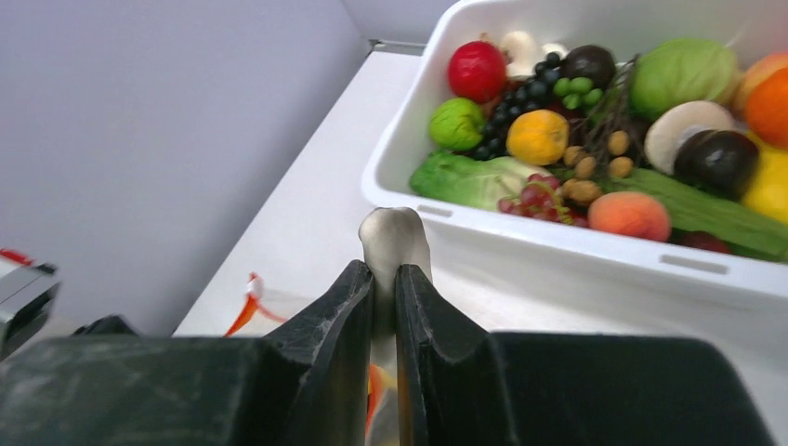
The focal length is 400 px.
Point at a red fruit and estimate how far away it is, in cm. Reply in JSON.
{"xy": [477, 64], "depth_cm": 47.4}
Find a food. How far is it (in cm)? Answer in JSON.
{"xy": [624, 214], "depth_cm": 34.4}
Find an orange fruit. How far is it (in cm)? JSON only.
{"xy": [767, 101], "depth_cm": 34.5}
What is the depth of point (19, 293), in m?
0.237
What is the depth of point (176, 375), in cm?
3.1
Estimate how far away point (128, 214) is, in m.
0.622
